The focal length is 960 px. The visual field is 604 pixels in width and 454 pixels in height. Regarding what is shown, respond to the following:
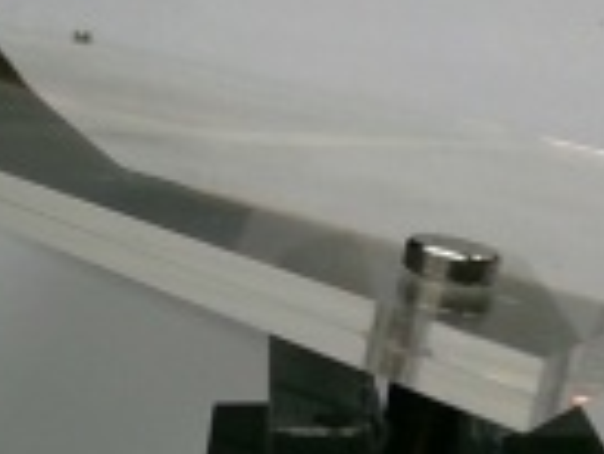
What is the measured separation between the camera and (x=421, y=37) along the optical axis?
41.2 centimetres

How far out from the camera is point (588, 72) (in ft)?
1.200

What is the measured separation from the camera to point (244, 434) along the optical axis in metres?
0.085

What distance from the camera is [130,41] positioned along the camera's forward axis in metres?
0.456

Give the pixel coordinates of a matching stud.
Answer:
(451, 257)
